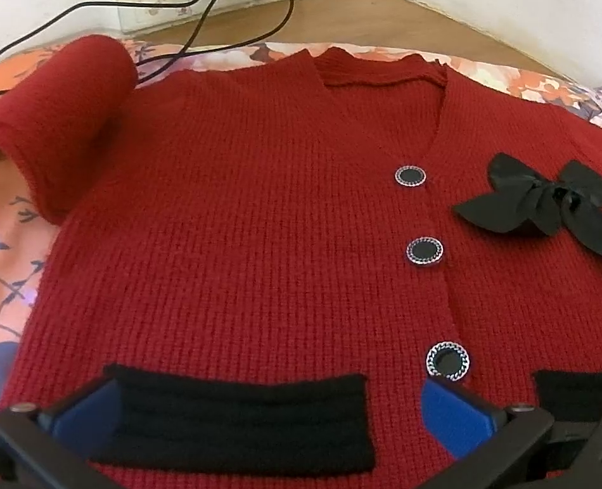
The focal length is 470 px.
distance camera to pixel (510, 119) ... 39.1 cm
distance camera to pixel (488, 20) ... 58.0 cm
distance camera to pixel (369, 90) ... 40.0 cm
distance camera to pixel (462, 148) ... 35.5 cm
